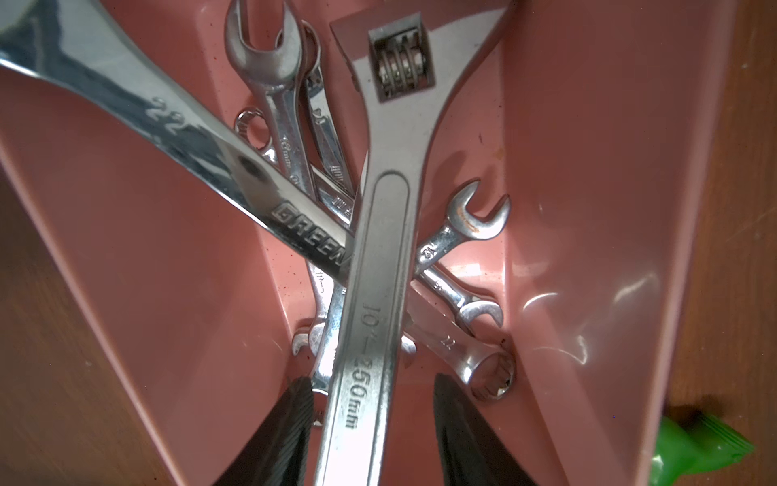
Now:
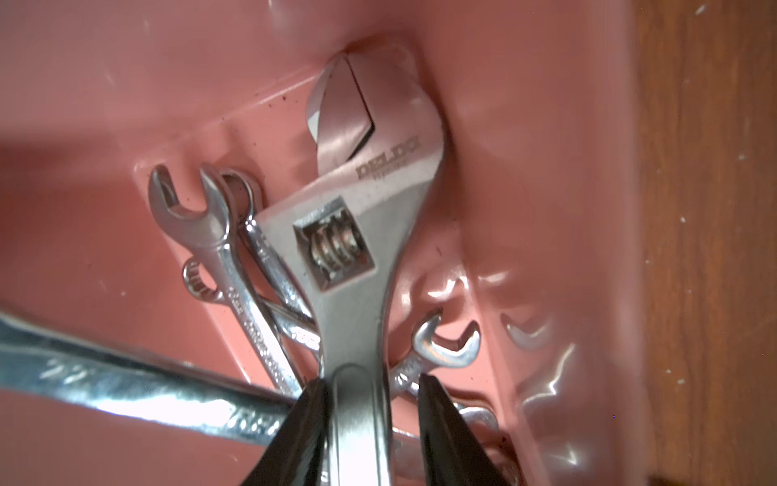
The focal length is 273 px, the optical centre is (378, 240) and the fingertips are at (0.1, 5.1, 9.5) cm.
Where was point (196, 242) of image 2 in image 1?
[261, 82]
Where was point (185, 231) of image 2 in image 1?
[253, 66]
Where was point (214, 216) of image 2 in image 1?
[286, 49]
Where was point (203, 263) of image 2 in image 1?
[262, 109]
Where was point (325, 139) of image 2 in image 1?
out of view
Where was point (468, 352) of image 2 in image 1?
[496, 225]
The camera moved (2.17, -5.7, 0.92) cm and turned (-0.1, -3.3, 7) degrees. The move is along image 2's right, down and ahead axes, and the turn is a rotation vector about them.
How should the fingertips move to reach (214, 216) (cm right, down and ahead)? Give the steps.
Same point in image 1: (286, 49)
Lens distortion: small, but non-square pixels can throw off triangulation
Estimated depth ≈ 11.0 cm
Right of the camera = (x - centre x) · depth / focal length = (214 - 378) · 11.0 / 273 = -6.6 cm
Down from the camera = (y - centre y) · depth / focal length = (216 - 240) · 11.0 / 273 = -1.0 cm
From the fingertips = (right, down, depth) - fingertips = (-6.6, -1.0, 11.0) - (0.1, 5.1, 9.5) = (-6.7, -6.1, 1.5) cm
Would closing now pinch that exact spot? no
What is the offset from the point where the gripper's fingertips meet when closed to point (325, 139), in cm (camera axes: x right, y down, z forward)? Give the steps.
Same point in image 1: out of view, so can't triangulate
Estimated depth ≈ 8.6 cm
Right of the camera ≈ -1.7 cm
Down from the camera ≈ -3.0 cm
From the fingertips = (right, down, depth) - fingertips = (-1.7, -3.0, 8.6) - (0.1, 5.1, 9.5) = (-1.8, -8.1, -0.9) cm
Would closing now pinch that exact spot? no
